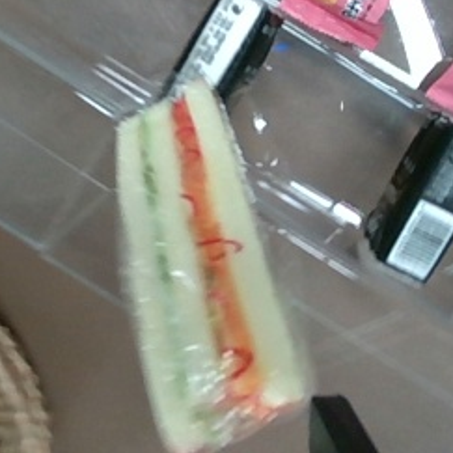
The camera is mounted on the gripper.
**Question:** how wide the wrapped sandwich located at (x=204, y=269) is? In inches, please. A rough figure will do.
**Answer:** Roughly 2 in

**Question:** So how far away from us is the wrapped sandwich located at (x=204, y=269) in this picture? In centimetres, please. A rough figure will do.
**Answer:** Roughly 26 cm

